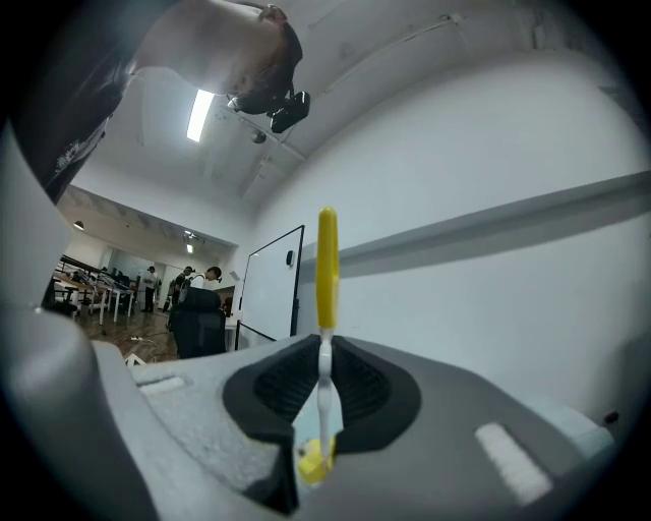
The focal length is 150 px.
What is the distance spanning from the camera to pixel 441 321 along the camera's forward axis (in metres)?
0.658

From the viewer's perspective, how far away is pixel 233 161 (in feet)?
7.280

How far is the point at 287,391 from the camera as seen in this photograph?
0.237 feet

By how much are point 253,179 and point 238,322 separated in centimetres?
243.0

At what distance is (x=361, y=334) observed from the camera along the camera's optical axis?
961 millimetres

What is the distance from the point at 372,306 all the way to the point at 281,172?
2549 millimetres

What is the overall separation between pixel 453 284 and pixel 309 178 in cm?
185.6

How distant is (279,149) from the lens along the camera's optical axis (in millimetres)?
1936

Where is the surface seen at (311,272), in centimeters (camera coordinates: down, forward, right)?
(11.3, 151.1, -14.9)

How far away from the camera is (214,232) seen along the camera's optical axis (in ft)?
8.399

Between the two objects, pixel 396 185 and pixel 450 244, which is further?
pixel 396 185

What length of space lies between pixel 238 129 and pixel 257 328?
8.866ft

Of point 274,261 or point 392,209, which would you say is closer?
point 392,209

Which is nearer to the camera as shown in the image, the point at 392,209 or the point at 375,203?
the point at 392,209

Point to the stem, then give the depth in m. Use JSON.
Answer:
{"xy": [324, 402], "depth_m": 0.085}

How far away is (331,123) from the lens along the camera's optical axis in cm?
157.4

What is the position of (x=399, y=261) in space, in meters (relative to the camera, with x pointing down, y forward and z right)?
(0.001, 0.931, 0.465)

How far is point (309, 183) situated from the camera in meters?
1.750
